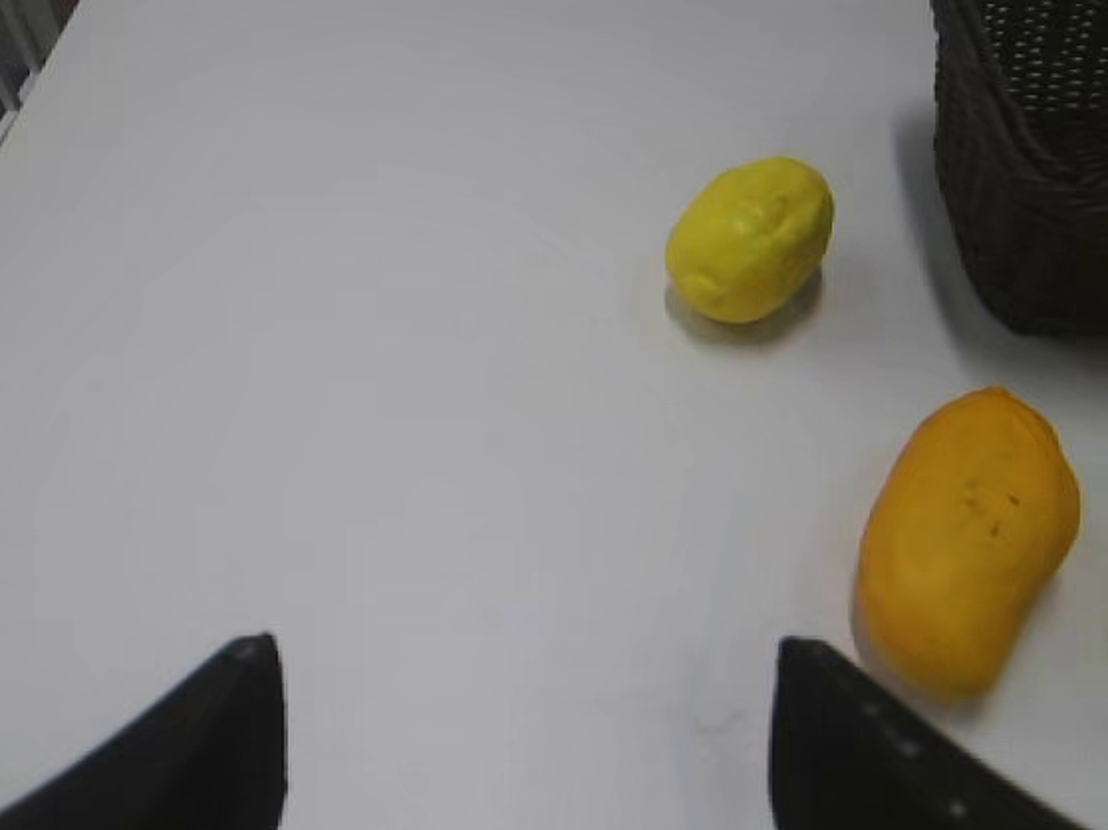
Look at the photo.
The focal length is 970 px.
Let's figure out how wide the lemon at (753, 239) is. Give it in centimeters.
8.0
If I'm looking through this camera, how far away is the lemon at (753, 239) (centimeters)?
40.9
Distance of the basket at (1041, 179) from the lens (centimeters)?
36.9
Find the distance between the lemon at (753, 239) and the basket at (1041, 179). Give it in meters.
0.106
